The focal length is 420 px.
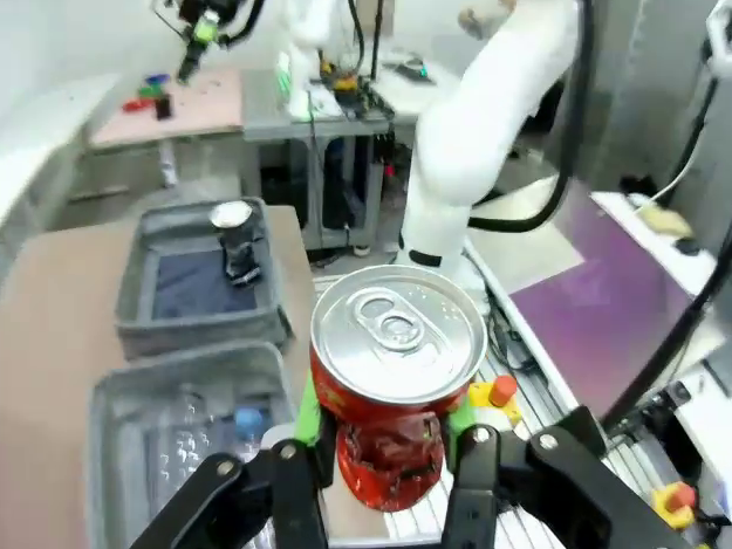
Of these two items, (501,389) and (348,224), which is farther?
(348,224)

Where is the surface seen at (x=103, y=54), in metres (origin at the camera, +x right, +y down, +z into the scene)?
(-1.860, -1.572, 2.312)

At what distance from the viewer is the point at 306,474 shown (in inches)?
3.77

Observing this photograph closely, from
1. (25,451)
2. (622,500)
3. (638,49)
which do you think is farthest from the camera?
(638,49)

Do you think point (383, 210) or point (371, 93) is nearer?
point (371, 93)

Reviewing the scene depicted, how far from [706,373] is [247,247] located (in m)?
0.872

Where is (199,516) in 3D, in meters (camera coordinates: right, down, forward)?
(-0.038, 0.055, 0.080)

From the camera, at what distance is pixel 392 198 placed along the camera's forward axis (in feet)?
7.896

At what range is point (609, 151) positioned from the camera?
248.8 centimetres

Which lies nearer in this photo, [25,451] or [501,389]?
[25,451]

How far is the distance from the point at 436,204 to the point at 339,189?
1.476 metres

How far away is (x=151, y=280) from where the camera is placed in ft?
2.045

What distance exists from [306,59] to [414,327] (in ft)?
5.277

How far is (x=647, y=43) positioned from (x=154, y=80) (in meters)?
2.871

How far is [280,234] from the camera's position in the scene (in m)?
0.760

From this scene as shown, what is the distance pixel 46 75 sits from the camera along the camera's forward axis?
197.3 centimetres

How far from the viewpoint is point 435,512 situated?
530 millimetres

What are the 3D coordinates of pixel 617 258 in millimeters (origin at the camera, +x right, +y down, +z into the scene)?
(554, -38, 822)

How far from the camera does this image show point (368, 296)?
124mm

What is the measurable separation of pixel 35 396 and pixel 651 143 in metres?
2.966

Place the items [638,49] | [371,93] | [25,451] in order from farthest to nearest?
[638,49]
[371,93]
[25,451]

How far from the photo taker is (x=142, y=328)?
0.454 metres

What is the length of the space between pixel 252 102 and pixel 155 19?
1512mm
